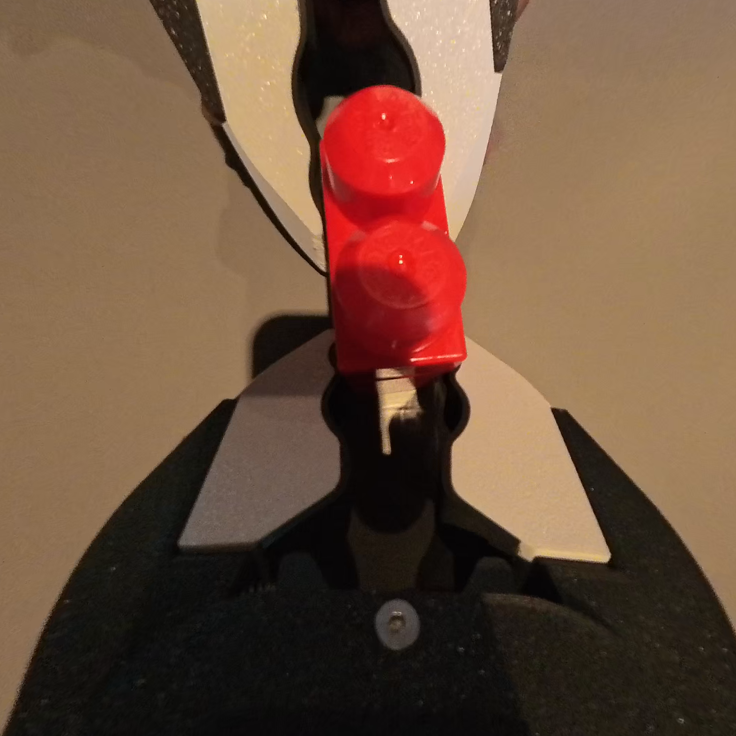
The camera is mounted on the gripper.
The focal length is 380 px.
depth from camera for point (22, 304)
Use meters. 0.151 m or so.
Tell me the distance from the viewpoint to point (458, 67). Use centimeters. Its depth is about 10.1 cm.
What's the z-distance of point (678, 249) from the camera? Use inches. I'd estimate 6.1 in.
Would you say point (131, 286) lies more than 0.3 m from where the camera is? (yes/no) No.
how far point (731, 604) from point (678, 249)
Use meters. About 0.141 m.
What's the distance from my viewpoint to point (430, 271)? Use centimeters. Somewhere near 7.1 cm.
